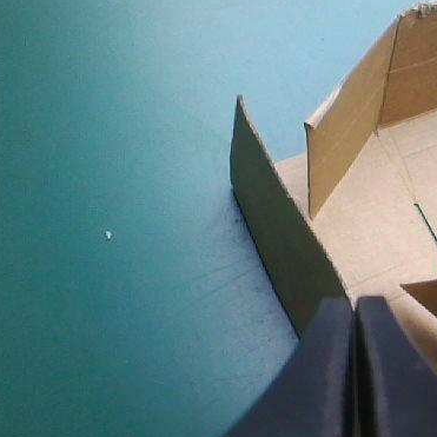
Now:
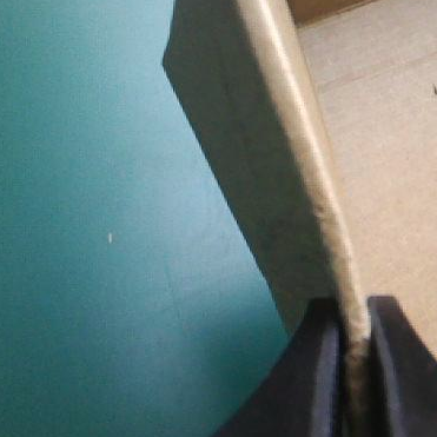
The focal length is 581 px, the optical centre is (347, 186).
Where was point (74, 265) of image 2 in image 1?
[65, 261]
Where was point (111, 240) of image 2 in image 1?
[105, 230]
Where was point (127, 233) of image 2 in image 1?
[123, 221]
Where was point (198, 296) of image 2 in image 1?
[209, 286]
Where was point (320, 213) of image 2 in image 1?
moved
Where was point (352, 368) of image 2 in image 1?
moved
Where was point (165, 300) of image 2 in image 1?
[171, 294]
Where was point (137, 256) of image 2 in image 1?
[136, 245]
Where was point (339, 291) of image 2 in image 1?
moved
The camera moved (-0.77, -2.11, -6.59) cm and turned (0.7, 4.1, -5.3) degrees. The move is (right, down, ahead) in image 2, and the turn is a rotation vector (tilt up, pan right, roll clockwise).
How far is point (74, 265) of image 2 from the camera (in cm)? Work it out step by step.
Match in image 1: (65, 261)
Lens distortion: small
With the camera's turn undone = (65, 261) rotated by (-0.7, -4.1, 5.3) degrees = (5, 242)
Parallax in x = 5 - 74 = -69 px
Pixels from centre = 5 - 347 = -342 px
Depth = (focal length * move right - pixels from centre * move ahead) / parallax = (581 * (-0.77) - (-342) * (-6.59)) / (-69) = (-447.37 - 2253.78) / (-69) = -2701.15 / (-69) = 39.1 cm
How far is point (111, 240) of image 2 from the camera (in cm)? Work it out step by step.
Match in image 1: (105, 230)
Lens distortion: small
With the camera's turn undone = (105, 230) rotated by (-0.7, -4.1, 5.3) degrees = (51, 213)
Parallax in x = 51 - 111 = -60 px
Pixels from centre = 51 - 347 = -296 px
Depth = (focal length * move right - pixels from centre * move ahead) / parallax = (581 * (-0.77) - (-296) * (-6.59)) / (-60) = (-447.37 - 1950.64) / (-60) = -2398.01 / (-60) = 40.0 cm
